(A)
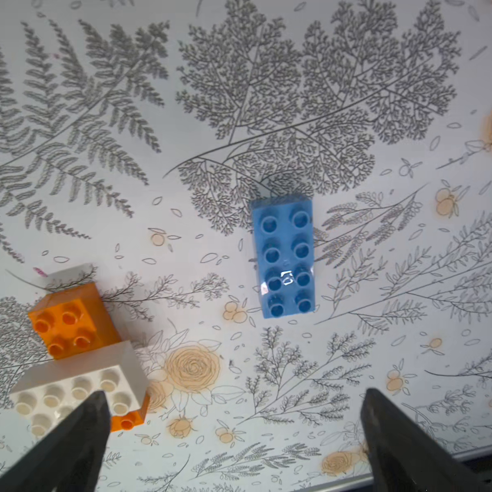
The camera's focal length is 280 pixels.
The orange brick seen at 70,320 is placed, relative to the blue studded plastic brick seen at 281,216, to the left in this shot.
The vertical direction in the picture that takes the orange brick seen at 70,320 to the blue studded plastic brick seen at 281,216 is up.
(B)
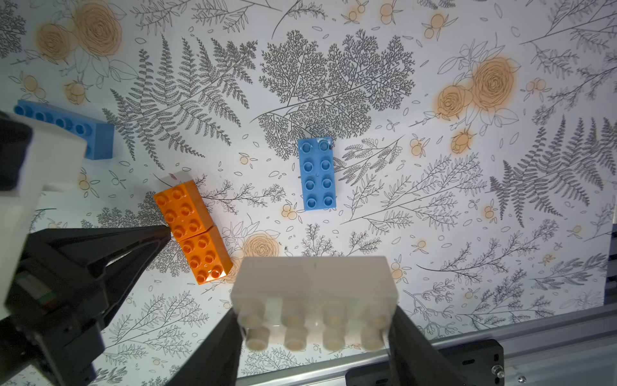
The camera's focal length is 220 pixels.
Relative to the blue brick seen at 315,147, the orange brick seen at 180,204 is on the left in the image.
